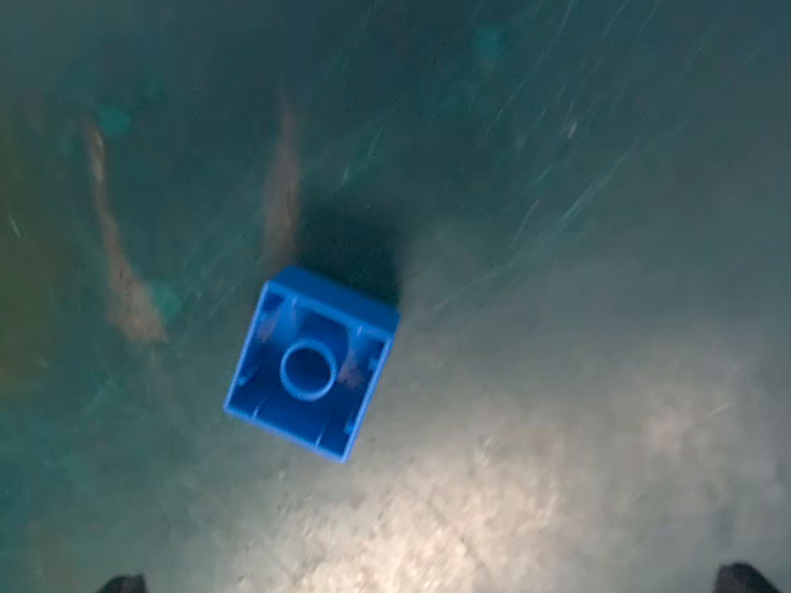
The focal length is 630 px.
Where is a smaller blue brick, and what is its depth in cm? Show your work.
Position in the image: (319, 335)
Opposite edges: (247, 337), (374, 386)
Size in the image = √((374 - 247)² + (386 - 337)²) = 136 px
Real size ≈ 3.2 cm
Depth = focal length · real size / size in the image = 630 · 3.2 / 136 = 14.8 cm
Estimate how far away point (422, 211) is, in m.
0.160
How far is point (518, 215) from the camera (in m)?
0.158
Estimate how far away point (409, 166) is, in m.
0.159
